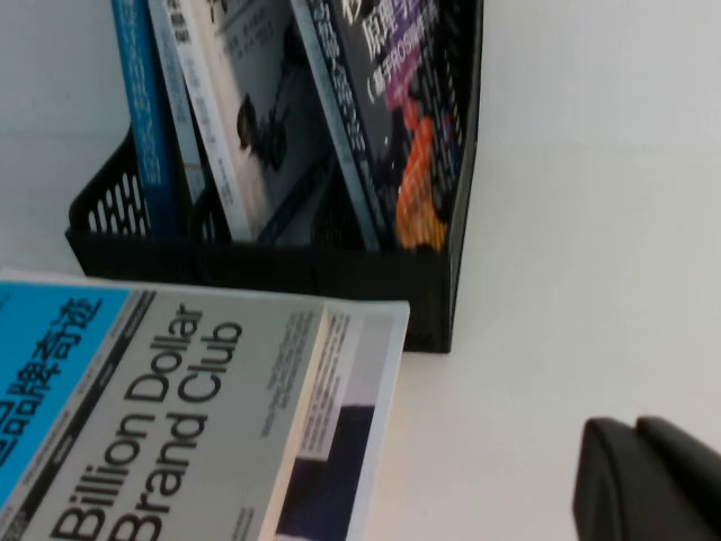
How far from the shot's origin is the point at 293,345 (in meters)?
0.386

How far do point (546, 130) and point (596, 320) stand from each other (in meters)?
0.222

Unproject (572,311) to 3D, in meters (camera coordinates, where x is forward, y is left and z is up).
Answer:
(0.477, -0.149, -0.018)

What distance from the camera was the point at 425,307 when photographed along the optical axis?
42.7 centimetres

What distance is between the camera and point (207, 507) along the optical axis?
316mm

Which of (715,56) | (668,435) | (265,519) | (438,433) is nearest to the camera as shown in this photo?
(668,435)

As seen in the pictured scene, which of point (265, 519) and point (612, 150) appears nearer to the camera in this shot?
point (265, 519)

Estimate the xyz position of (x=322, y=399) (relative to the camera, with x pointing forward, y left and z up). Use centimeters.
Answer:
(38.0, 2.0, -6.4)

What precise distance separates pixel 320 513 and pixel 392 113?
0.783ft

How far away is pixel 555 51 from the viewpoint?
0.567 meters

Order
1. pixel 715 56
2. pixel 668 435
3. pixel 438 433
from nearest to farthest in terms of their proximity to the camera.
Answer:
pixel 668 435, pixel 438 433, pixel 715 56

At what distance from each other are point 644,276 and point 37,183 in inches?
20.19

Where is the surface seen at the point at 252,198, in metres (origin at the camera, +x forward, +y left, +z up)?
(0.448, 0.069, 0.057)

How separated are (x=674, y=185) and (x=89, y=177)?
19.85 inches

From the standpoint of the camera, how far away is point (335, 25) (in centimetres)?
35.2

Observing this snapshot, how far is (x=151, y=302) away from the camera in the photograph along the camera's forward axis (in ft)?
1.357

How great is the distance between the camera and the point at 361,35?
0.377m

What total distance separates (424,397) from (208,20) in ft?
0.836

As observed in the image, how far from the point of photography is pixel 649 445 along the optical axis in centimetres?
10.2

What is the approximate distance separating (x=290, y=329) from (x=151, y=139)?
0.507ft

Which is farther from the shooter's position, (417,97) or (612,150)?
(612,150)

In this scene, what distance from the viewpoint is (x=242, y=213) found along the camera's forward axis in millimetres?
439

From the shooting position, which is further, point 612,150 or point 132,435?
point 612,150
